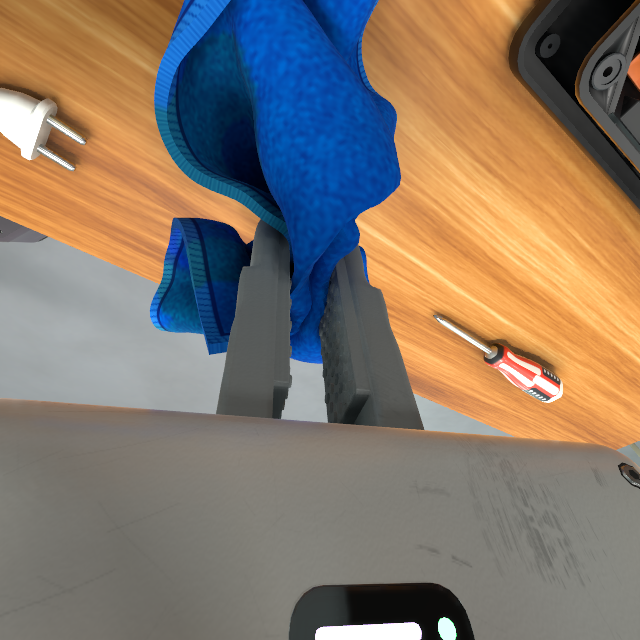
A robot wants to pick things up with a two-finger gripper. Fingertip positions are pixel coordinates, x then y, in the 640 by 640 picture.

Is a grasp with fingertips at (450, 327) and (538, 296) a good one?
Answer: No

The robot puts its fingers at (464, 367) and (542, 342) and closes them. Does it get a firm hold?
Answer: Yes

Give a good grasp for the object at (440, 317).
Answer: [[476, 365], [515, 337]]

